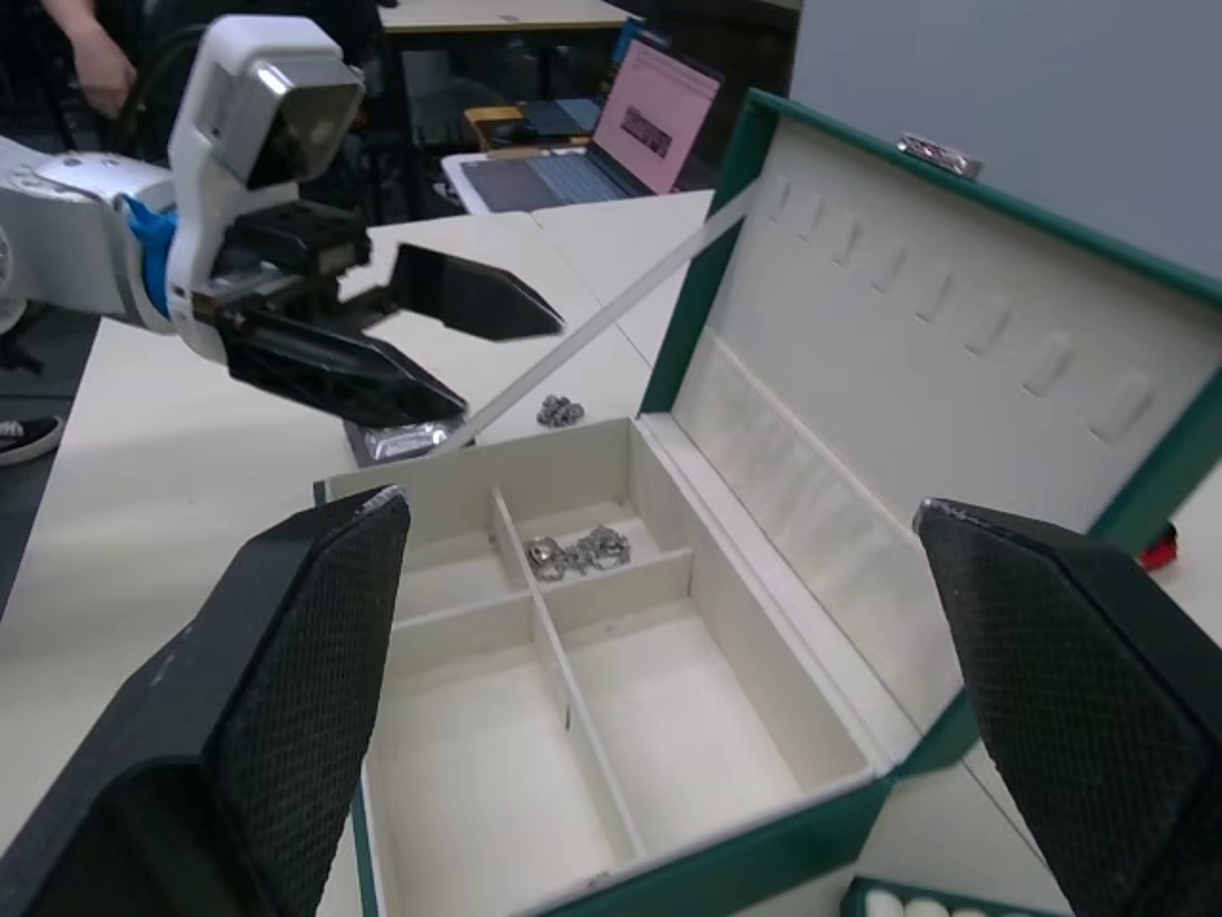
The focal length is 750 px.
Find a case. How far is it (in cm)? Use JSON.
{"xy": [680, 730], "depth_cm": 31.3}
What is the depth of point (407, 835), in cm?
27.5
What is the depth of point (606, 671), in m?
0.334
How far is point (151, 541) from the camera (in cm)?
39.7
